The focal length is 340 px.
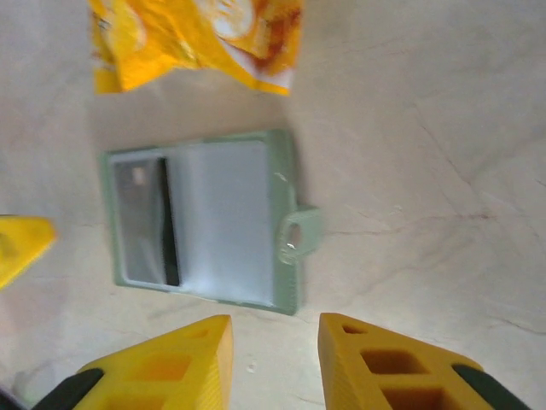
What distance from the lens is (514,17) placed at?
13.0 centimetres

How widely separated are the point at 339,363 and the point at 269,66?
4.35 inches

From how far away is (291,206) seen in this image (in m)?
0.18

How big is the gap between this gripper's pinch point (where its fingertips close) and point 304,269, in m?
0.10

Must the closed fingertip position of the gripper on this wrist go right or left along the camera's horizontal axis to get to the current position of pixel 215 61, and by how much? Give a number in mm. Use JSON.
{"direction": "left", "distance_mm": 26}

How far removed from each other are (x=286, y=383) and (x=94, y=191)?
206mm

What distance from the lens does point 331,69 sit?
167 millimetres

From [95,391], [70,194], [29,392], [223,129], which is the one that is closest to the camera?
[95,391]

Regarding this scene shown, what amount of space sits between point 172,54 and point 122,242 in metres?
0.14

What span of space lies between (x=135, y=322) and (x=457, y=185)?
0.25 metres

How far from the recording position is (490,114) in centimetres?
13.8

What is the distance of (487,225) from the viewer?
5.63 inches

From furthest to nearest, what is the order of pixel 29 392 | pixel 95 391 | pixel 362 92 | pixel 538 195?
1. pixel 29 392
2. pixel 362 92
3. pixel 538 195
4. pixel 95 391

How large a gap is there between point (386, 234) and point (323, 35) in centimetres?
10.4

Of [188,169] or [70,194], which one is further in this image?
[70,194]

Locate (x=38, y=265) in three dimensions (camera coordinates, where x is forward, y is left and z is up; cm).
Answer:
(32.8, 22.8, -5.8)

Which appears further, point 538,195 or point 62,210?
point 62,210

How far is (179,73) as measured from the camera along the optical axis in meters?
0.21

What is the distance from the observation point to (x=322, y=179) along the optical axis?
176mm

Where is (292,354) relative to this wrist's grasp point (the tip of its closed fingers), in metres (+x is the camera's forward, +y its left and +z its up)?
(0.105, -0.012, -0.053)

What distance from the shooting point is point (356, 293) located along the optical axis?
17.5cm

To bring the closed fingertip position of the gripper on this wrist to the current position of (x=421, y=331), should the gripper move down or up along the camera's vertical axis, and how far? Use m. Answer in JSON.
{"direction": "down", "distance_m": 0.026}

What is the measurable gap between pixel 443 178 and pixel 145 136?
0.623 feet

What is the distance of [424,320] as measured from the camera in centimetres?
16.0

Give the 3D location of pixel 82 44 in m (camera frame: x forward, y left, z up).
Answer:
(0.257, 0.145, 0.125)

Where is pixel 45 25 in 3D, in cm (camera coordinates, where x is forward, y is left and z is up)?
(27.7, 18.6, 15.1)

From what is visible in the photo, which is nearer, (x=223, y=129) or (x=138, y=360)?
(x=138, y=360)
